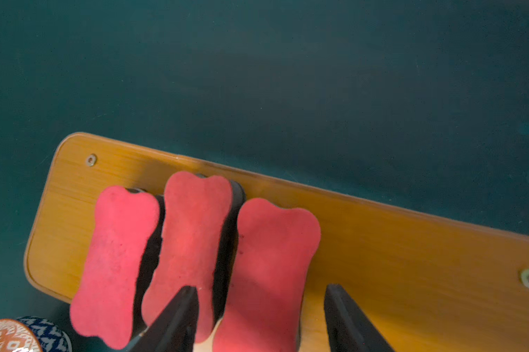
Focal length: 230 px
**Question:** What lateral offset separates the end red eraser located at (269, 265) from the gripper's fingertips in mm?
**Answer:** Right by 3 millimetres

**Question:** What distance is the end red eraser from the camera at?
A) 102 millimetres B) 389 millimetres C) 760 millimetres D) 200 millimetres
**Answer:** A

